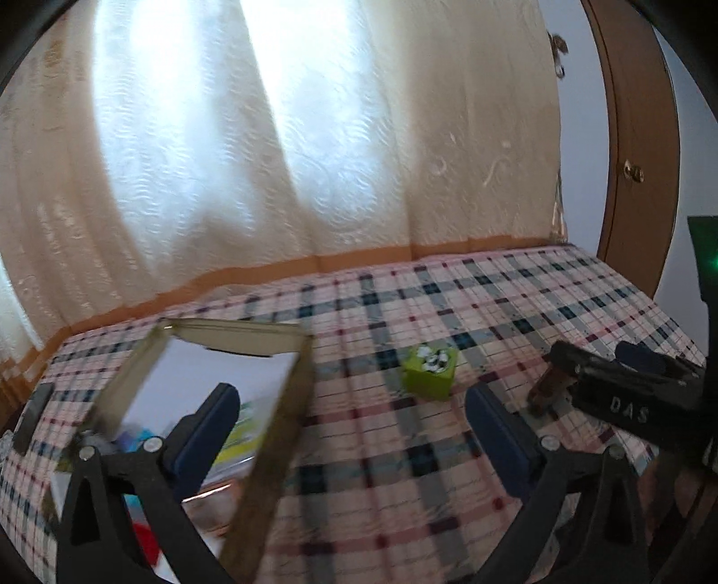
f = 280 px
Prompt: The box near <278, 426> is it farther from camera than the checked cloth near <471, 288>? Answer yes or no.
Response: no

Prompt: The cube near <430, 373> is it farther from camera than point <203, 310>? Answer yes or no.
Response: no

Prompt: Point <248, 422> is it farther from camera than point <200, 466>? Answer yes or no.
Response: yes

Prompt: Point <251, 238> is it farther from camera than point <410, 334>? Answer yes or no.
Response: yes

Prompt: Point <191, 444> is it farther from camera than point <354, 166>? Answer yes or no.
Response: no

Prompt: I'd like to know the distance between the cube near <430, 373> and the box near <278, 426>. No need to be exact. Use a full sentence.
Response: The direct distance between the cube near <430, 373> and the box near <278, 426> works out to 12 cm.

Prompt: Could you tell me how far apart point <248, 422> and the checked cloth near <471, 288> really are? No need to be exact. Use a full sentence.
Response: Going straight from point <248, 422> to the checked cloth near <471, 288> covers 31 cm.

